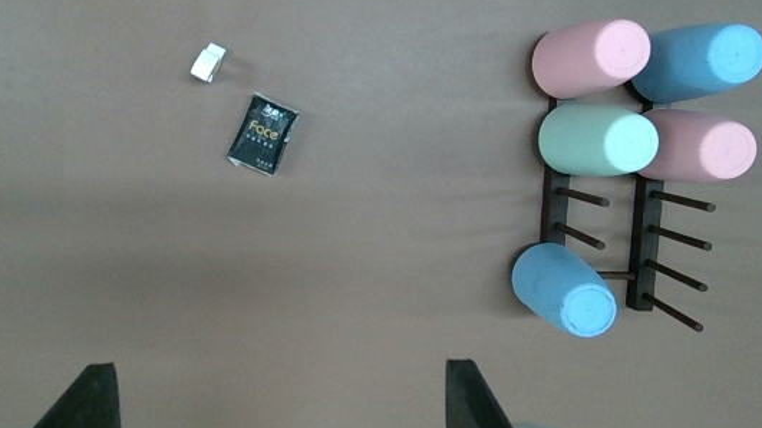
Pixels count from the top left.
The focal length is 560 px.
| the black printed packet at (263, 137) gripper-relative location | 0.045 meters to the left; 0.043 meters up; 0.441 meters forward |
